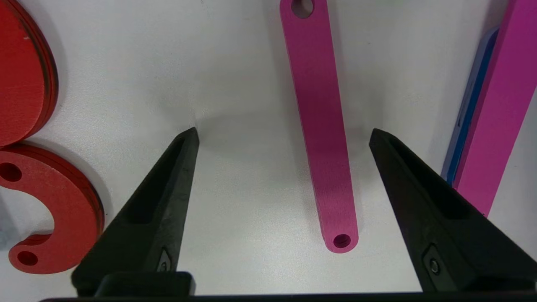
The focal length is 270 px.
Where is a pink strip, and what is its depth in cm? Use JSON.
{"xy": [306, 32], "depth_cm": 10.5}
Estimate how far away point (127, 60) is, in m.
0.11
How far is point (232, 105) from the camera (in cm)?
12.1
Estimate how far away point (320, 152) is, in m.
0.12
